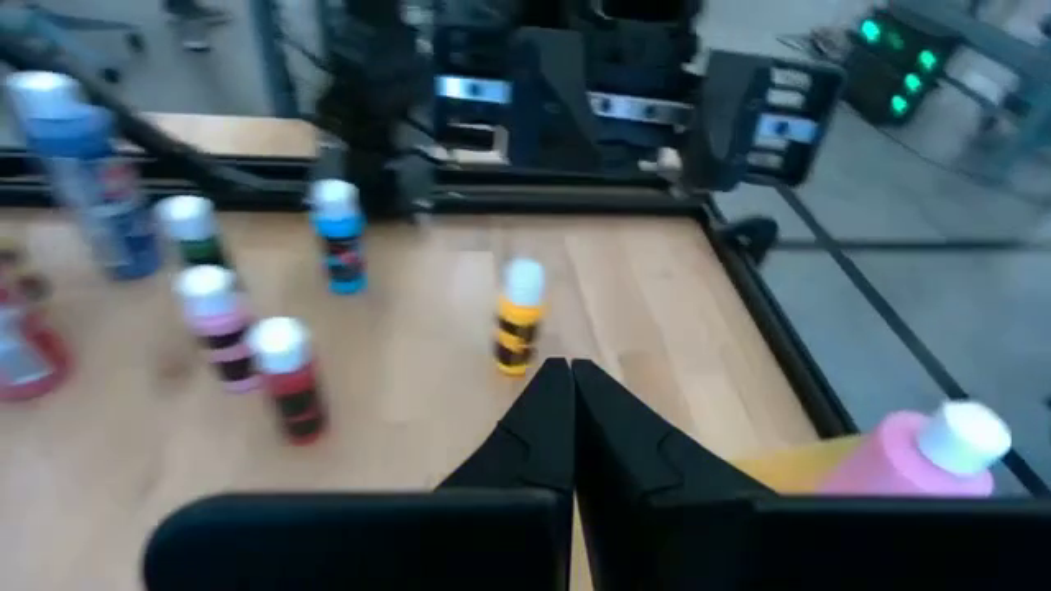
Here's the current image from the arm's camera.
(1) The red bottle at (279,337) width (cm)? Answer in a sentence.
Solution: The estimated width of the red bottle at (279,337) is 3 centimetres.
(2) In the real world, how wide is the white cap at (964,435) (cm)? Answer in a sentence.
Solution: The physical width of the white cap at (964,435) comes out to 3 centimetres.
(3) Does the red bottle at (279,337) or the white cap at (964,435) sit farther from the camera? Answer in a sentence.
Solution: Of the red bottle at (279,337) and the white cap at (964,435), the camera is farther from the red bottle.
